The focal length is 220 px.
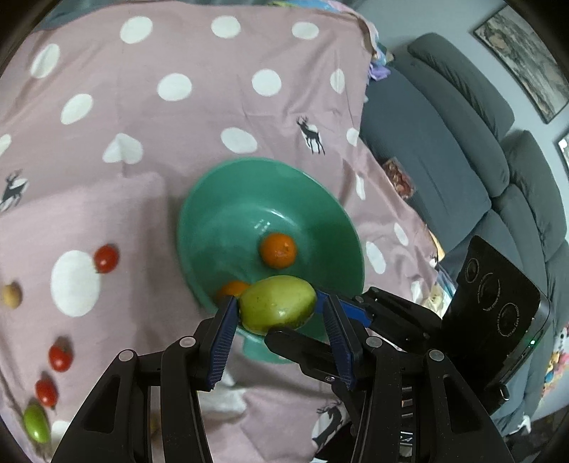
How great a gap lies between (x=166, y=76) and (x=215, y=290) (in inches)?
16.14

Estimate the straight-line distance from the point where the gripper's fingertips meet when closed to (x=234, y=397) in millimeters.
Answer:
117

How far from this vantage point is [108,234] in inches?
7.31

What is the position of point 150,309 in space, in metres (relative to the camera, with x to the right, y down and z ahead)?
(-0.128, 0.064, 0.178)

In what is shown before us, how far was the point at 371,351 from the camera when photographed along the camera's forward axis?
0.229 feet

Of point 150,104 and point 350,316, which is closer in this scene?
point 350,316

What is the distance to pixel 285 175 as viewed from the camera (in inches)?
10.52

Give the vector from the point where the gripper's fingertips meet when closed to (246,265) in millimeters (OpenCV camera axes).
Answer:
(-43, -9, 127)

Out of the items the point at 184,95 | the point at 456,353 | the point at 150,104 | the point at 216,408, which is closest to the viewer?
the point at 456,353

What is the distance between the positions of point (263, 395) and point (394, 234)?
0.496 m

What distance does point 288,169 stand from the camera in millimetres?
262

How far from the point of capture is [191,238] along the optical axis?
0.217 meters

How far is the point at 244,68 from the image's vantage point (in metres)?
0.361

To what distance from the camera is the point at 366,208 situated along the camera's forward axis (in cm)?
49.0

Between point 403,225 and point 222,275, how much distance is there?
547 millimetres

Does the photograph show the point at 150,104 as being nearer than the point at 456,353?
No

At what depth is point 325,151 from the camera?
0.488m

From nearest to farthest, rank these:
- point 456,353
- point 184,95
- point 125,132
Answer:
point 456,353 < point 125,132 < point 184,95

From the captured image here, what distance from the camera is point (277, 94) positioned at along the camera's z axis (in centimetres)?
41.0

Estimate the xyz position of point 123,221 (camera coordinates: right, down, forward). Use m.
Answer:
(-0.178, -0.025, 0.197)

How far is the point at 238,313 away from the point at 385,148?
0.649 m

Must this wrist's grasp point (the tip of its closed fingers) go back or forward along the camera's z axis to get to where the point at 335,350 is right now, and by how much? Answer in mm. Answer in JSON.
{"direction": "back", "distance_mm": 45}

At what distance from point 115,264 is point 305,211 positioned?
247 mm

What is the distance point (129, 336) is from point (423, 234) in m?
0.707

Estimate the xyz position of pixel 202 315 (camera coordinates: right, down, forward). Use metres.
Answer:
(-0.072, 0.065, 0.182)

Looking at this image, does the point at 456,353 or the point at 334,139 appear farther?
the point at 334,139

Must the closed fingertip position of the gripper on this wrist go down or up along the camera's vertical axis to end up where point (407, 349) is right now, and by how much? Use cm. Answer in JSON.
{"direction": "down", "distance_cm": 4.6}
